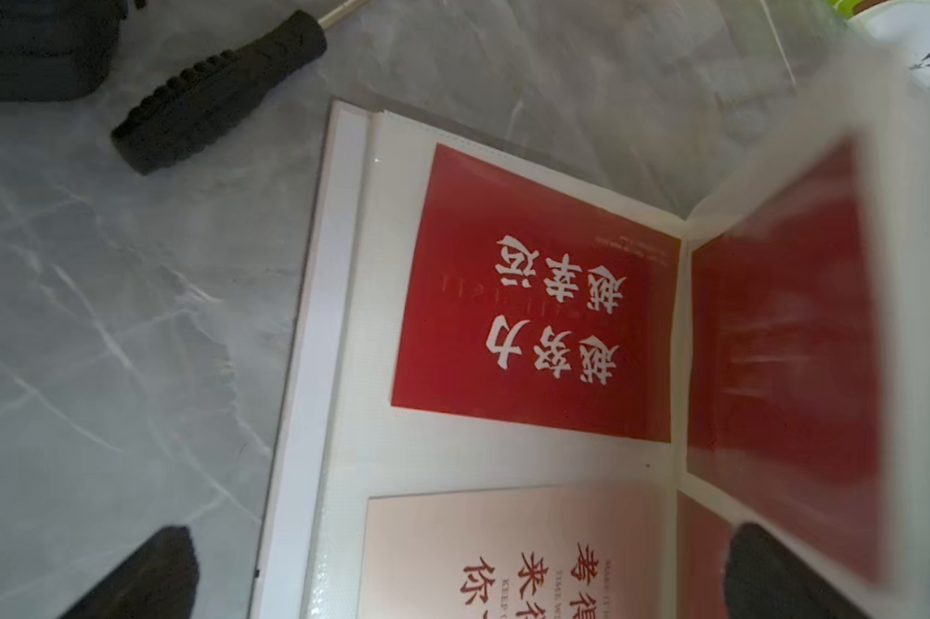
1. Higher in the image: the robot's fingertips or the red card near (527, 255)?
the red card near (527, 255)
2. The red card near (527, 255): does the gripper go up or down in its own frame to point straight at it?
down
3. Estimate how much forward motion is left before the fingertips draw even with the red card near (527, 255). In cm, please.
14.9
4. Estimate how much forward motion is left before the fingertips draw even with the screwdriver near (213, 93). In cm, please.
10.6
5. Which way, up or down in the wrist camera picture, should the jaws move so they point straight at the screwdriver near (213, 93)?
up
